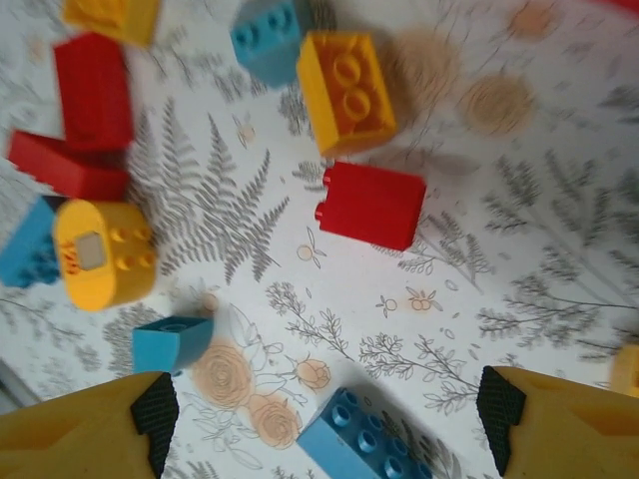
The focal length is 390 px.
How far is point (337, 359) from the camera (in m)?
0.205
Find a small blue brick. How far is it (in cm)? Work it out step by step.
Pixel: (175, 344)
Endpoints: (132, 345), (207, 345)
Span in pixels = 207 - 132 = 75 px
Physical span ≈ 3.9 cm
Depth = focal length · physical span / span in pixels = 390 · 3.9 / 75 = 20.3 cm
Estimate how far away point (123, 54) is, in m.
0.240
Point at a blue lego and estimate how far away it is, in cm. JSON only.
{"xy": [360, 447], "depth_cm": 17.5}
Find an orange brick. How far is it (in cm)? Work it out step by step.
Pixel: (344, 90)
Endpoints: (305, 100), (383, 77)
Span in pixels = √((383 - 305)² + (100 - 77)²) = 81 px
Physical span ≈ 3.7 cm
Depth = focal length · physical span / span in pixels = 390 · 3.7 / 81 = 17.8 cm
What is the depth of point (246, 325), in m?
0.222
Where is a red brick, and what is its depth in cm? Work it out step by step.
Pixel: (372, 205)
Endpoints: (327, 193), (419, 216)
Span in pixels = √((419 - 327)² + (216 - 193)²) = 95 px
Physical span ≈ 4.0 cm
Depth = focal length · physical span / span in pixels = 390 · 4.0 / 95 = 16.4 cm
